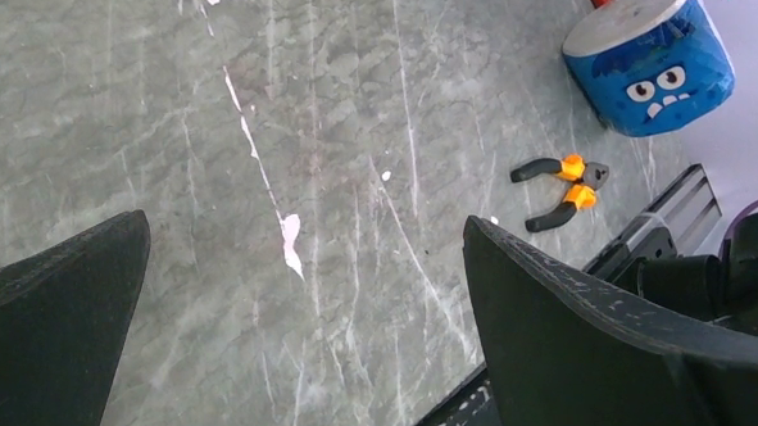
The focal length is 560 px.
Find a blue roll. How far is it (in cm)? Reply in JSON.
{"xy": [645, 54], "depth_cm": 46.2}
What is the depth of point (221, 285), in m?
0.255
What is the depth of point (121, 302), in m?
0.130
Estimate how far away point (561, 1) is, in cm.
55.9
